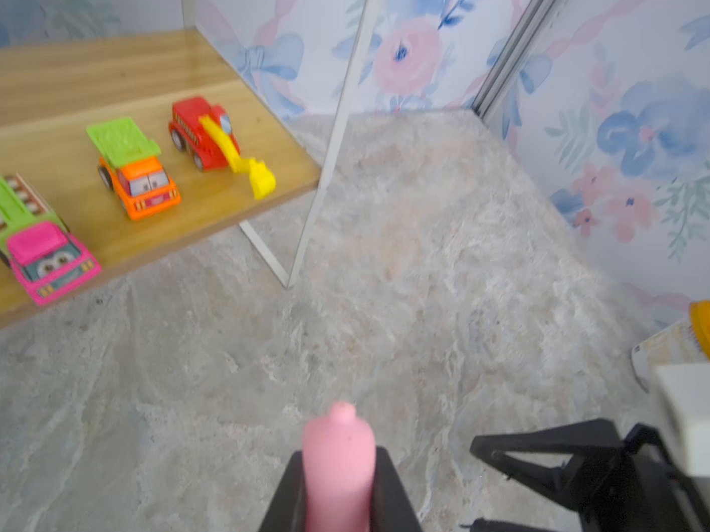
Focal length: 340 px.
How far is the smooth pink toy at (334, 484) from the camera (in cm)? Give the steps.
Real size ≈ 1.6 cm
Endpoints: (305, 484), (372, 485)
Apparent size = √((372 − 305)² + (485 − 484)²) = 67 px
Depth = focal length × real size / apparent size = 340 × 1.6 / 67 = 8.1 cm
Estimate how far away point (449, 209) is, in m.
0.53
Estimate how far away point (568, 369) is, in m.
0.43
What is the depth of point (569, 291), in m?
0.50
